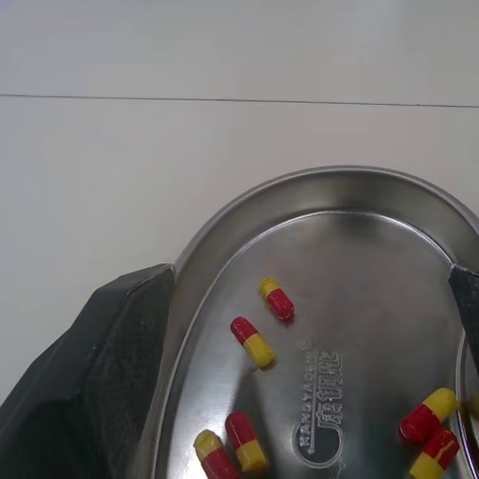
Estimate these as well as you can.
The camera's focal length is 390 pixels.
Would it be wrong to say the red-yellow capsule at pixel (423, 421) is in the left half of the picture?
yes

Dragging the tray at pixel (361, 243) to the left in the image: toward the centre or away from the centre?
toward the centre

